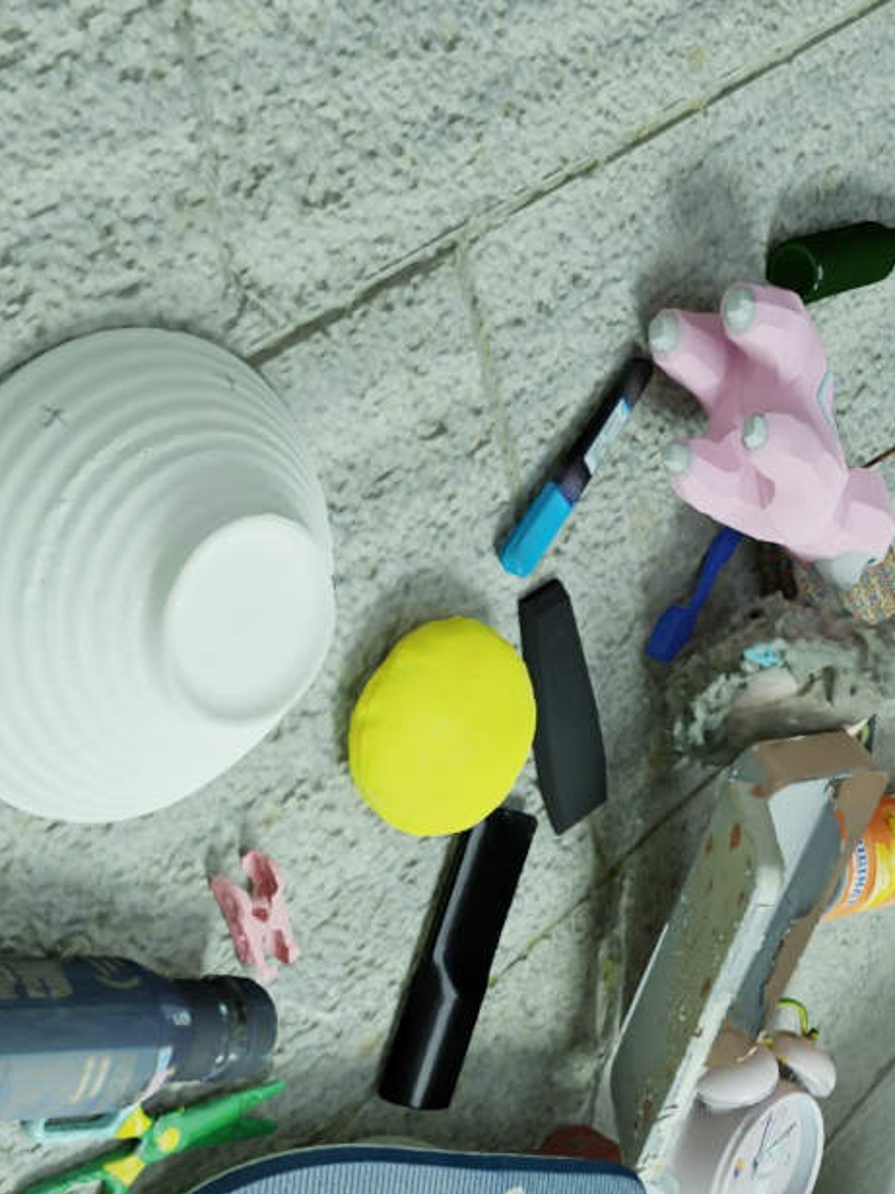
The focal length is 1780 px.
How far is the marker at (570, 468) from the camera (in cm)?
78.8
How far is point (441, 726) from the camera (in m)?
0.726
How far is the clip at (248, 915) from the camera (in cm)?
71.1
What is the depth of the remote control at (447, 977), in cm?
81.0
